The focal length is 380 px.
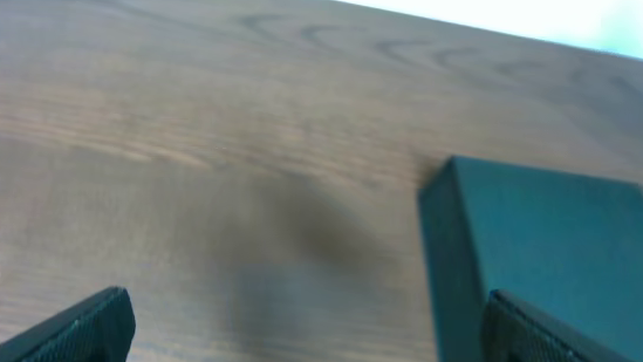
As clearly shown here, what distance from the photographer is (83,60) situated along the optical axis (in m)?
0.421

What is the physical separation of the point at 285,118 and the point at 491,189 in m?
0.231

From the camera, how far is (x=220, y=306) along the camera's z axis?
1.033 feet

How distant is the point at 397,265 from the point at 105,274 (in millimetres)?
260

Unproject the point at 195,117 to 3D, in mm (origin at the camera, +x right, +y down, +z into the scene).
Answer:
(-140, -70, 413)

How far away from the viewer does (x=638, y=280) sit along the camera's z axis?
318mm

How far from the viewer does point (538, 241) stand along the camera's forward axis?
31.6cm

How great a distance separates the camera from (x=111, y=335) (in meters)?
0.086

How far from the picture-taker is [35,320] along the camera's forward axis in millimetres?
277

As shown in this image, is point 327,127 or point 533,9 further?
point 533,9

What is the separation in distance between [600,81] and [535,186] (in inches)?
16.64

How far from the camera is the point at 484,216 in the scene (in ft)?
1.044

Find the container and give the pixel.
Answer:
(546, 255)

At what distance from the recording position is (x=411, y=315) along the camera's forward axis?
0.349m

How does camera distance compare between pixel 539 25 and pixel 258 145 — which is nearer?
pixel 258 145

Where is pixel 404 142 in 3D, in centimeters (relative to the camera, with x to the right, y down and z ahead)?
(10.0, -4.7, 46.3)

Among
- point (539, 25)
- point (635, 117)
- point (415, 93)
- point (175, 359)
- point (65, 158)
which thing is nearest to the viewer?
point (175, 359)
